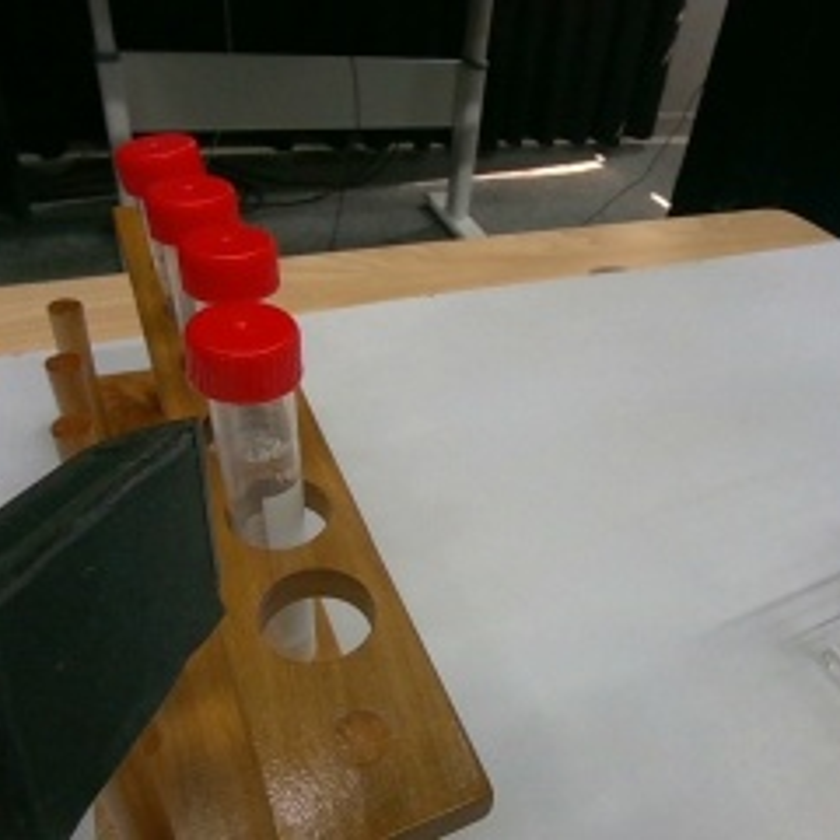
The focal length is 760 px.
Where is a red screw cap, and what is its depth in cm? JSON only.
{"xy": [243, 341], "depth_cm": 14.1}
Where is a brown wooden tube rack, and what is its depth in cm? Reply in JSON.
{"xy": [288, 747], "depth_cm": 12.8}
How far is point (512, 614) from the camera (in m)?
0.263
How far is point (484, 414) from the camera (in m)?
0.347
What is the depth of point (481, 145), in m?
2.371
